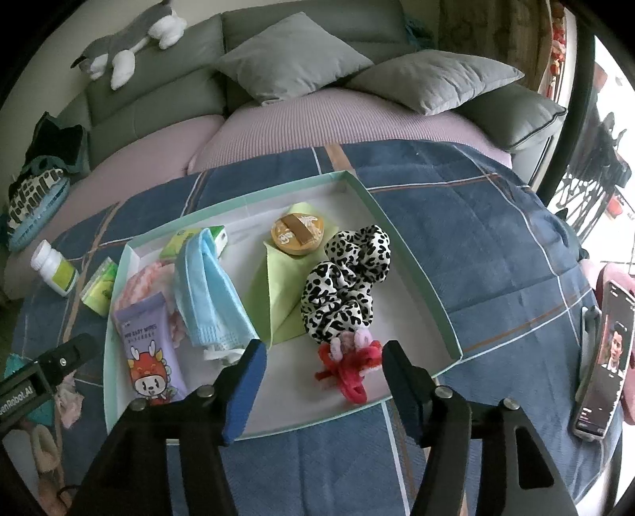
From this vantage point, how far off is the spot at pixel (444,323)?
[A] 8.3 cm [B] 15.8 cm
B
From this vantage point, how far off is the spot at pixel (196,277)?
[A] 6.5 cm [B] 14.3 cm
B
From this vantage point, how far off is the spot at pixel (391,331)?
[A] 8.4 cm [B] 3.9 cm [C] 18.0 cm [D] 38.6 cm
C
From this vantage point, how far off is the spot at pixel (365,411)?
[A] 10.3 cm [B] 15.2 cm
B
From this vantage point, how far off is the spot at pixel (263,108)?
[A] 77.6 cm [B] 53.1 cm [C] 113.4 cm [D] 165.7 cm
B
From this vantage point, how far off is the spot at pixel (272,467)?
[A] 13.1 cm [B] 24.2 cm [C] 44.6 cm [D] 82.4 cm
A
